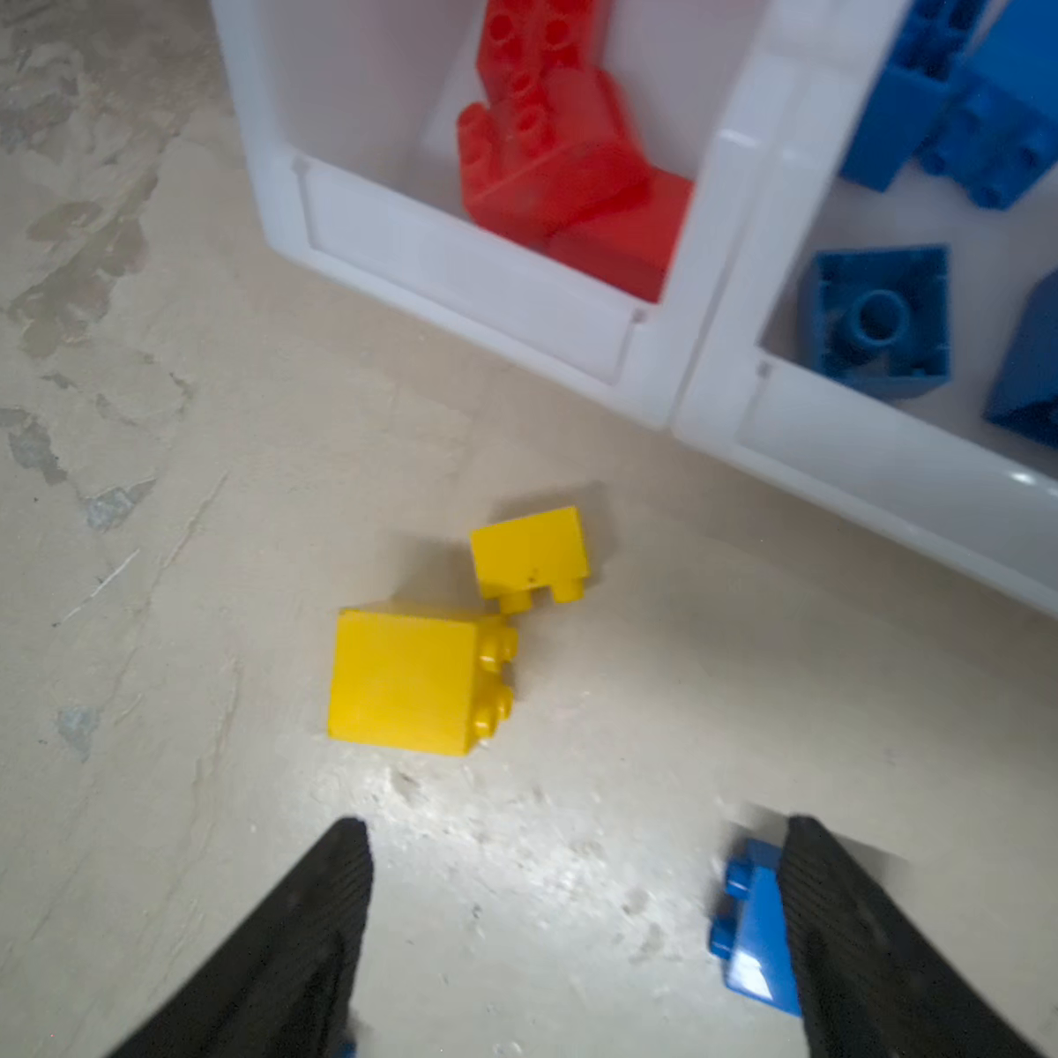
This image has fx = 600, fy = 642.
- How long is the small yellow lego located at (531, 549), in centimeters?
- 3.2 cm
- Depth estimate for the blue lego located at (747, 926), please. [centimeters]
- 15.5 cm
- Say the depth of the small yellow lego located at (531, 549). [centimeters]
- 16.7 cm
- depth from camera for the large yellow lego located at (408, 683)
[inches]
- 6.0 in
